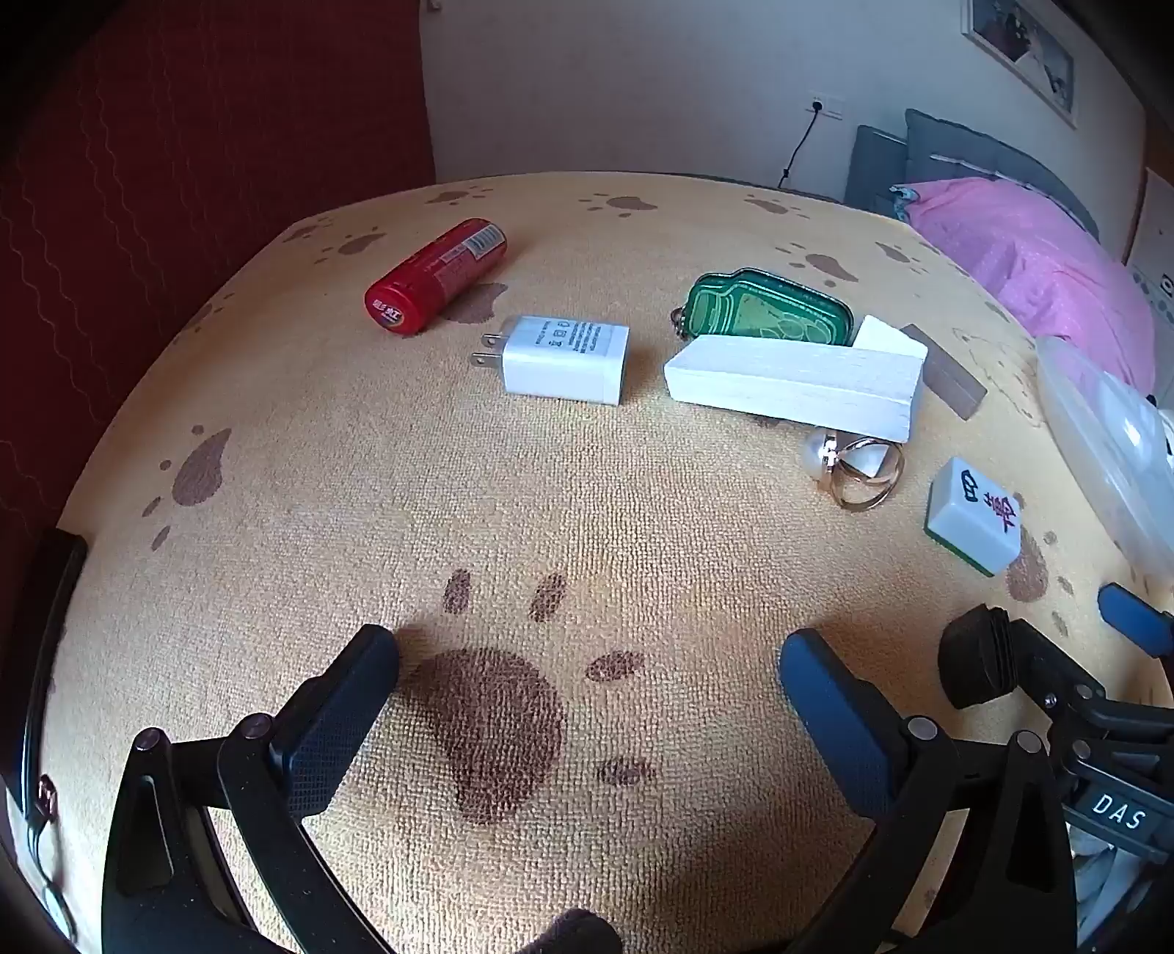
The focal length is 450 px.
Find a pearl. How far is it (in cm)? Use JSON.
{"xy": [855, 467], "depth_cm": 14.9}
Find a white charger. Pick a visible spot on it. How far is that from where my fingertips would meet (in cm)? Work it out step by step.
Where the fingertips would meet: at (586, 615), depth ≈ 13.1 cm
White charger: at (563, 360), depth ≈ 15.1 cm
Forward = object depth − fingertip depth = 15.1 − 13.1 = 2.0 cm
Right of the fingertips ≈ -0.8 cm
Down from the fingertips ≈ -8.2 cm
Straight-line distance = √(forward² + right² + down²) = √(2.0² + (-0.8)² + (-8.2)²) = 8.5 cm
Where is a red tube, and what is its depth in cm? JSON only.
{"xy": [436, 277], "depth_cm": 18.9}
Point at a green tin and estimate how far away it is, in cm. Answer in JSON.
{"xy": [771, 307], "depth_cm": 14.8}
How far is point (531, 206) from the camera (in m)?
0.31
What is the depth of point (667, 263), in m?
0.24
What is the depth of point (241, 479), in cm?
14.5
